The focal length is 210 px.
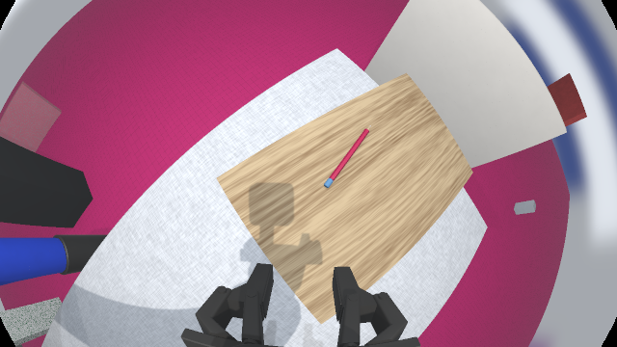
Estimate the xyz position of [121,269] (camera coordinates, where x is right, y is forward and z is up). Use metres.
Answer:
(-0.340, 0.251, -0.175)

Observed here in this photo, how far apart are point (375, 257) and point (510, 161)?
2523mm

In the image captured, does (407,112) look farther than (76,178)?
No

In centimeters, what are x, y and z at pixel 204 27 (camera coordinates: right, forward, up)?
(-85.2, 130.5, 120.1)

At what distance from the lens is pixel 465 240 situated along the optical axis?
1.240 ft

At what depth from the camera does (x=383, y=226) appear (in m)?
0.350

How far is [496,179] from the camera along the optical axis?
4.880ft

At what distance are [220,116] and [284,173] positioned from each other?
3.356ft

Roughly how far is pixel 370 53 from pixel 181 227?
1.762m

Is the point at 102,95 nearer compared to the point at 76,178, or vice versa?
the point at 76,178

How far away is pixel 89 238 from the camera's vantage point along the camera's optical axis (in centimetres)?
29.9

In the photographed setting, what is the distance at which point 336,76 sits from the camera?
0.405m

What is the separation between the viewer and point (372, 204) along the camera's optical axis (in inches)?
14.01

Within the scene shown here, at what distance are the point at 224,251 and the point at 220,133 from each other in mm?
196

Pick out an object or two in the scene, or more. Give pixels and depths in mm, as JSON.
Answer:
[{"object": "pencil", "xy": [346, 158], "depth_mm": 356}]

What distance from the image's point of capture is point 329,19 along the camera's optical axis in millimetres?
1520

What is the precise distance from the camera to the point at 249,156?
1.112 feet

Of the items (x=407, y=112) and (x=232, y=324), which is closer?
(x=232, y=324)
